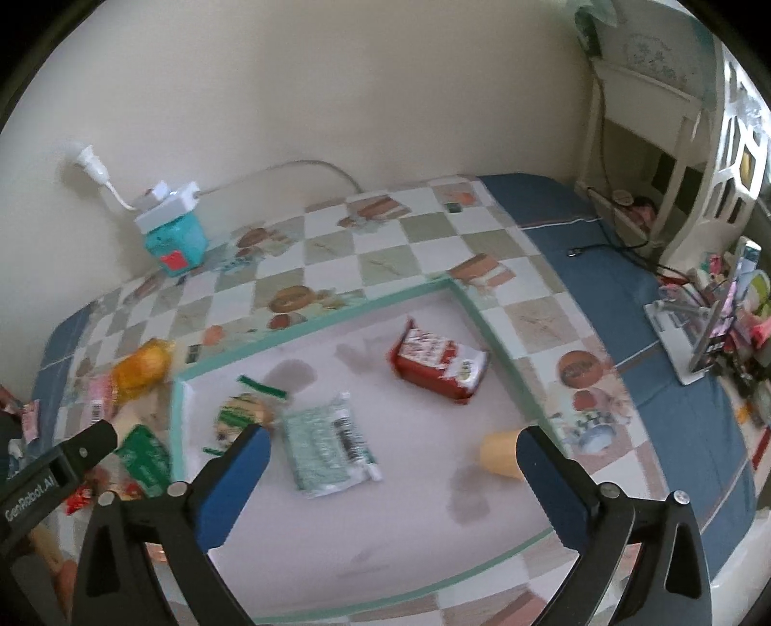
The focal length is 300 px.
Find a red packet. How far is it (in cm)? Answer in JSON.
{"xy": [436, 369], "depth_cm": 22.0}
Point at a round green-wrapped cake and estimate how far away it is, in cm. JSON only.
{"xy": [241, 414], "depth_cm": 21.5}
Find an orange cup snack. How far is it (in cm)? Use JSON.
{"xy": [501, 453], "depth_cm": 18.1}
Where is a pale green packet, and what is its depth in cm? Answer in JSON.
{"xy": [328, 443], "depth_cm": 19.2}
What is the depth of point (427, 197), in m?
0.405
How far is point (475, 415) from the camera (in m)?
0.222
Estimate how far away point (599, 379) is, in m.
0.226
